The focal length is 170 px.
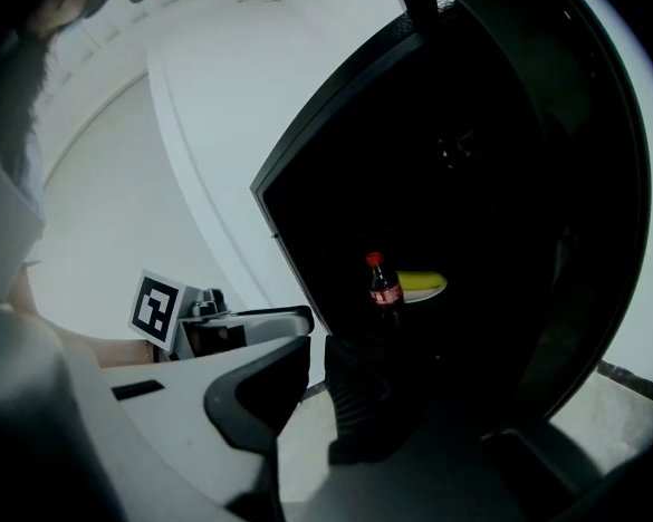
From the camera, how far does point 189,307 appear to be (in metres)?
0.137

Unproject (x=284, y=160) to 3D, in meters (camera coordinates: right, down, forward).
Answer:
(-0.056, -0.134, 0.199)

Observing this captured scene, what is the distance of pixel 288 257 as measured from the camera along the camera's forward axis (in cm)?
32.4

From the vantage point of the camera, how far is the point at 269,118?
1.853ft

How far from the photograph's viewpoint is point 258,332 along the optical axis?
133 mm

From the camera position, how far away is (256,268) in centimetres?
69.9

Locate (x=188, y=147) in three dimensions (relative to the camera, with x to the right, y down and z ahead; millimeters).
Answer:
(-612, -500, 529)

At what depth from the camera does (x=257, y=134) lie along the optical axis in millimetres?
574

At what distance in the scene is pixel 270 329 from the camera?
136mm

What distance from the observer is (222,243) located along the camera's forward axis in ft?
2.136

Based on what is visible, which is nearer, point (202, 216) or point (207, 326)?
point (207, 326)

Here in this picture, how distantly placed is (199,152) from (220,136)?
0.380 ft

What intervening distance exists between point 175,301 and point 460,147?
0.286 metres

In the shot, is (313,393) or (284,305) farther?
(313,393)

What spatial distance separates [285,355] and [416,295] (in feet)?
1.230

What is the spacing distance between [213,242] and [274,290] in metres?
0.339

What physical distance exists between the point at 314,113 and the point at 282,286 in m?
0.680

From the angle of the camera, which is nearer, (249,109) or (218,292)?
(218,292)

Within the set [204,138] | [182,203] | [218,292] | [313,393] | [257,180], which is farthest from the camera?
[313,393]

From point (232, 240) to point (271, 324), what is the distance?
64.3cm

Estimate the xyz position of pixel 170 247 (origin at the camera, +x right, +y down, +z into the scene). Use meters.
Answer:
(-0.881, -0.074, 0.744)

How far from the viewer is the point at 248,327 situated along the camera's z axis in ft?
0.431

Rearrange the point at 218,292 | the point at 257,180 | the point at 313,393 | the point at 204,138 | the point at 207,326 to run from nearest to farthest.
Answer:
the point at 207,326 → the point at 218,292 → the point at 257,180 → the point at 204,138 → the point at 313,393
